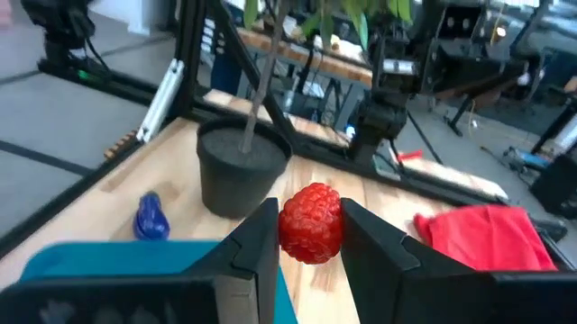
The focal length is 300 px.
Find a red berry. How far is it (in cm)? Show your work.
Location: (310, 223)
Edge pixels: (311, 184), (311, 264)
Size in pixels = 264 − 184 = 80 px
Physical size ≈ 2.7 cm
Distance from the camera = focal length × physical size / size in pixels = 300 × 2.7 / 80 = 10.1 cm
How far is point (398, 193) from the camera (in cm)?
55.7
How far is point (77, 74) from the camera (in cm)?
56.0
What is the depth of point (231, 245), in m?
0.070
